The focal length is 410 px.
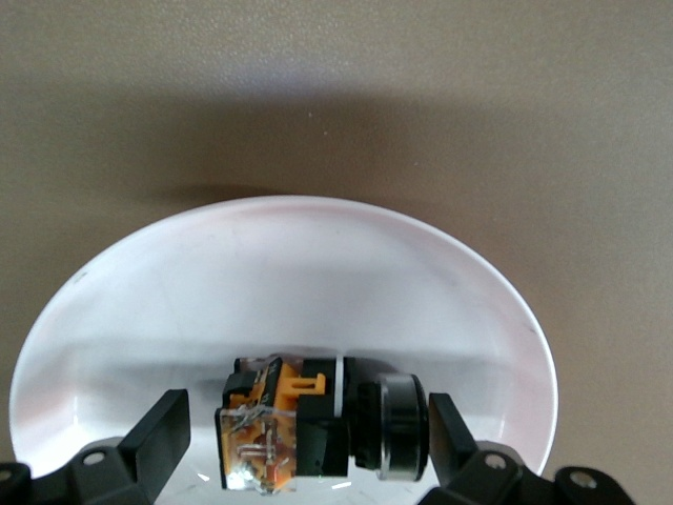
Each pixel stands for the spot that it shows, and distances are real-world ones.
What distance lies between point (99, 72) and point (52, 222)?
49 mm

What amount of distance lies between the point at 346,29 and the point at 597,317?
5.37 inches

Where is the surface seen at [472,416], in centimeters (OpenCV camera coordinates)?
(5.4, 6.5, 16.4)

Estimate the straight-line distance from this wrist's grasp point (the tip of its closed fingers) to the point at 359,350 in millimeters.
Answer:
33

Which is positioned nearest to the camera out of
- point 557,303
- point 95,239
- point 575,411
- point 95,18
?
point 95,18

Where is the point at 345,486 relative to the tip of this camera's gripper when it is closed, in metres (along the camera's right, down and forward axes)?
(0.014, 0.041, 0.012)

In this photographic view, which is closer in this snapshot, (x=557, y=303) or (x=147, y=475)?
(x=147, y=475)

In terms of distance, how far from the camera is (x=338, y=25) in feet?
0.37

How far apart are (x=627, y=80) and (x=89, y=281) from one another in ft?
0.56

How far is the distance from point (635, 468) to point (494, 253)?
0.14 m

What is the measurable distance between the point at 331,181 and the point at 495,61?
6.0cm

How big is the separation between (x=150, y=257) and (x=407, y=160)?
8.6 centimetres

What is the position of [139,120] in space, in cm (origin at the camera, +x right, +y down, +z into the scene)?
(-5.8, -3.9, 11.8)

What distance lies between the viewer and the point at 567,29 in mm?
117

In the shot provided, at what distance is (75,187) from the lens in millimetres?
123

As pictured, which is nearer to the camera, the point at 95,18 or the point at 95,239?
the point at 95,18

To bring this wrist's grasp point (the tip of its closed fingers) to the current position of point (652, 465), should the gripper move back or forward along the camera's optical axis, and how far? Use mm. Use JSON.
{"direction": "forward", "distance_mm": 23}

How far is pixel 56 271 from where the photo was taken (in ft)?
0.44

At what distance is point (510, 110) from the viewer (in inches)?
4.89

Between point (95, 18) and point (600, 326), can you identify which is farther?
point (600, 326)

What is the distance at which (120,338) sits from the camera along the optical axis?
0.14 meters

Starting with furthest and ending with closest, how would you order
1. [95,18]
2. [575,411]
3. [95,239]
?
1. [575,411]
2. [95,239]
3. [95,18]

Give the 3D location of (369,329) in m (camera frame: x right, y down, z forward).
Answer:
(0.011, 0.027, 0.146)

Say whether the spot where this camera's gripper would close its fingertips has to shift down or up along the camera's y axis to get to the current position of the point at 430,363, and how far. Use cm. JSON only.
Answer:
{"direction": "up", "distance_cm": 1.9}

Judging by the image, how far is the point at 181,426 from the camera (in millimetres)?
143

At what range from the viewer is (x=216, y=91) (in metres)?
0.12

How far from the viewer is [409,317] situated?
0.14 m
